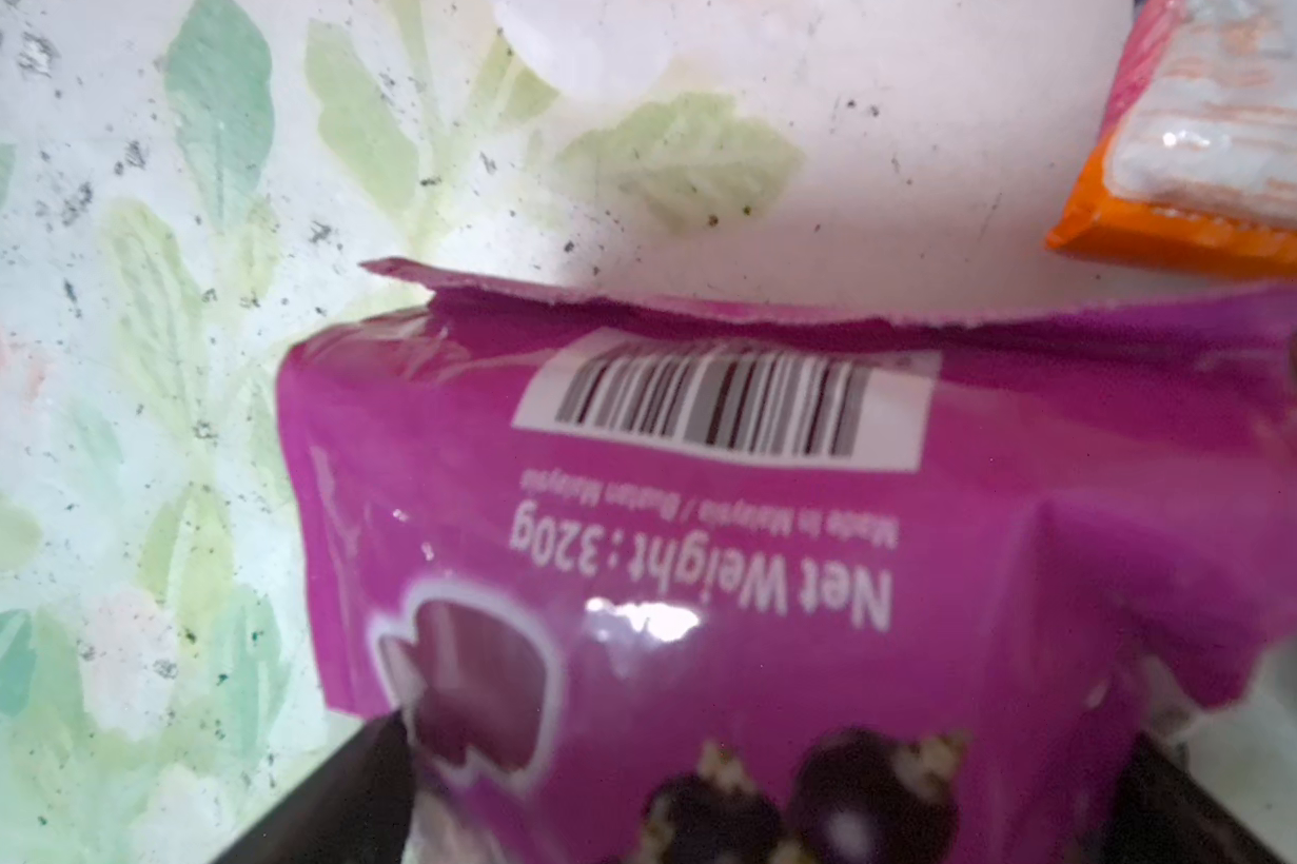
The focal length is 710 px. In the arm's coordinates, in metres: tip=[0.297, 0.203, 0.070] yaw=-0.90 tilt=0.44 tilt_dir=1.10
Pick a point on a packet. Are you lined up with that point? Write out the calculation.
Packet: at (757, 581)
Where the gripper would land: (732, 757)
Offset right in the picture ~ 0.008 m
Offset up in the picture ~ 0.032 m
Picture right, in the arm's axes = (cos(yaw), sin(yaw)) = (cos(-0.90), sin(-0.90)) = (0.622, -0.783)
Picture up, in the arm's axes = (-sin(yaw), cos(yaw)) = (0.783, 0.622)
Move = offset right * picture right + offset up * picture up = 0.008 * (0.622, -0.783) + 0.032 * (0.783, 0.622) = (0.030, 0.014) m
Goal = tip + move = (0.297, 0.203) + (0.030, 0.014) = (0.327, 0.217) m
Distance to move = sqrt(0.030**2 + 0.014**2) = 0.033 m
Lined up (within 0.02 m)? 0.033 >= 0.02, so no
